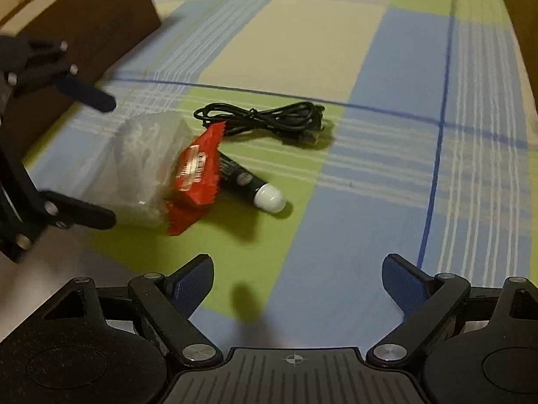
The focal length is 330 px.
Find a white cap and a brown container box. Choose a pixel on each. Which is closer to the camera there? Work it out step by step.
White cap: pixel (269, 198), depth ≈ 19.6 cm
Brown container box: pixel (97, 7), depth ≈ 28.5 cm
Compare the depths: 19.6 < 28.5
Answer: white cap
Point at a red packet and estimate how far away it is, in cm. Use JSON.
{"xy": [194, 188], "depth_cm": 17.1}
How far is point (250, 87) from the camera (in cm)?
27.5
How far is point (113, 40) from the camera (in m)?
0.326
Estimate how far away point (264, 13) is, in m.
0.347
